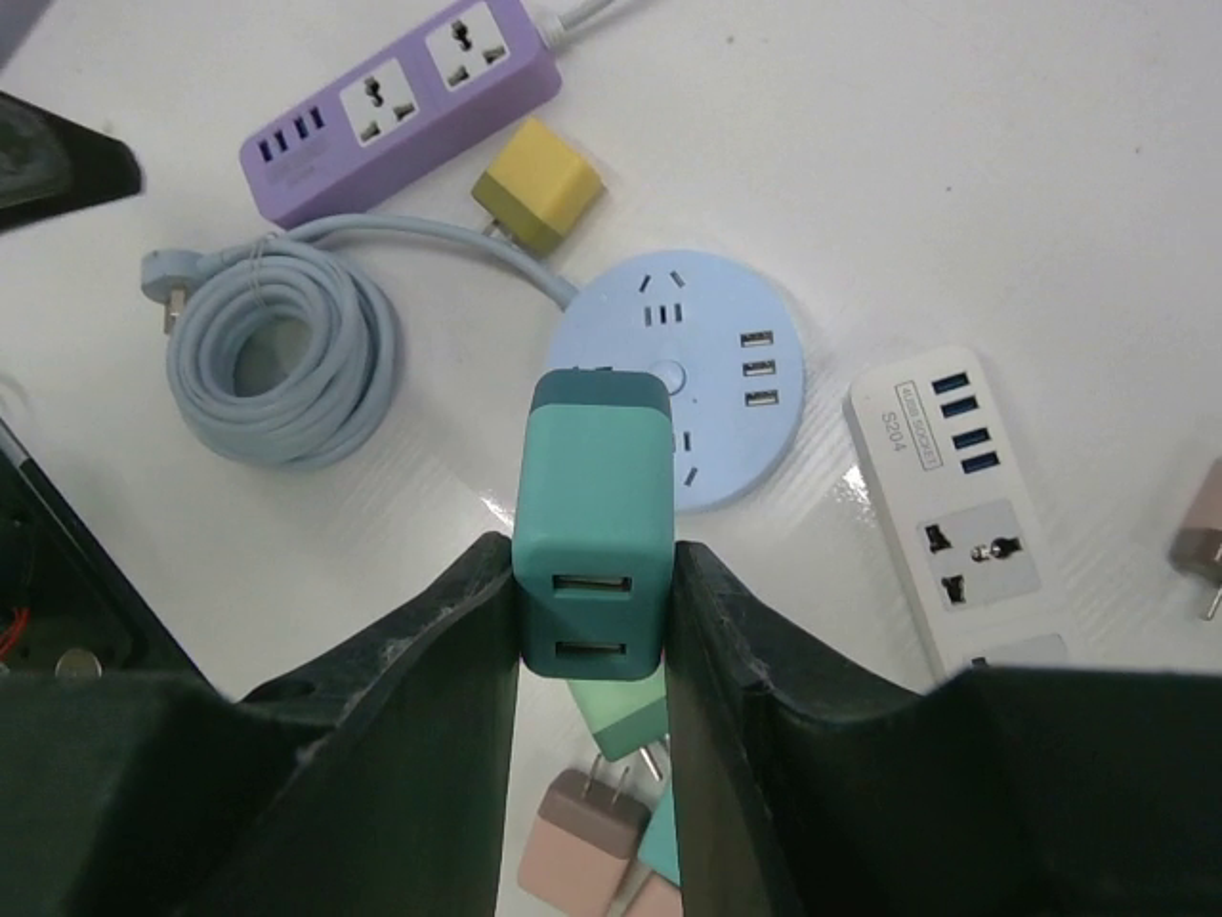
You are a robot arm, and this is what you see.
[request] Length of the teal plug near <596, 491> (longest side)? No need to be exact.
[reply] 2 inches
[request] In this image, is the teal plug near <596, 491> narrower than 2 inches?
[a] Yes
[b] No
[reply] [a] Yes
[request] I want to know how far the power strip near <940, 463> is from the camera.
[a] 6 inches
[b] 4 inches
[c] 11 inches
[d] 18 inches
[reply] [c] 11 inches
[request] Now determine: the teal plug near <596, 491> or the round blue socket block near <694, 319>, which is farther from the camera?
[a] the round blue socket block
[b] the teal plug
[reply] [a] the round blue socket block
